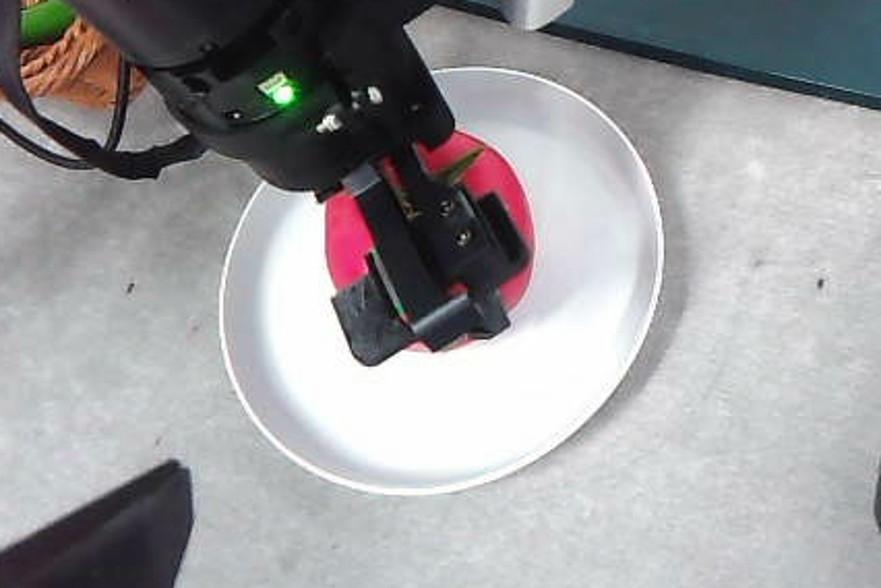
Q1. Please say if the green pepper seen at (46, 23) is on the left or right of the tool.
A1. left

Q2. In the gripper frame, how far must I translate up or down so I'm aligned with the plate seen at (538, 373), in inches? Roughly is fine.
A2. down 4

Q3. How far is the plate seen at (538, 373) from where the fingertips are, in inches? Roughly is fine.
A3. 9

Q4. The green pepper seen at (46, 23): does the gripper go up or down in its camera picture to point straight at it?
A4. up

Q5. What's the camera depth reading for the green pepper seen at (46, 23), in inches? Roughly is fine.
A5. 18

